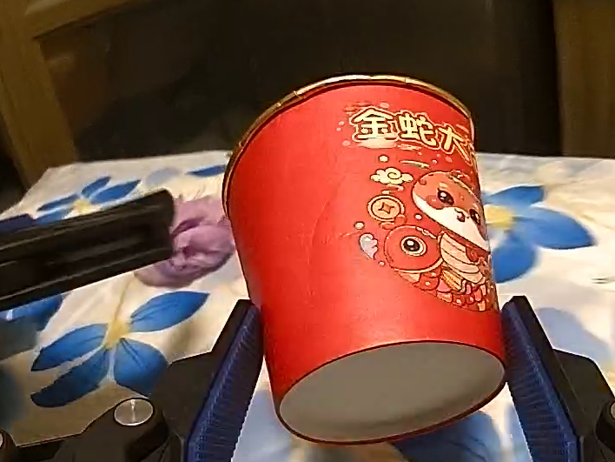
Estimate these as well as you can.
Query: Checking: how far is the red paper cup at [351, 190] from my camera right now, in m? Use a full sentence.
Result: In camera coordinates, the red paper cup at [351, 190] has a depth of 0.114 meters.
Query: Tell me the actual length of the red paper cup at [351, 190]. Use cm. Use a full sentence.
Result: At its longest, the red paper cup at [351, 190] measures roughly 9.3 centimeters.
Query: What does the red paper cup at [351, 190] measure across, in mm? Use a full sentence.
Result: The red paper cup at [351, 190] measures 56 millimeters across.
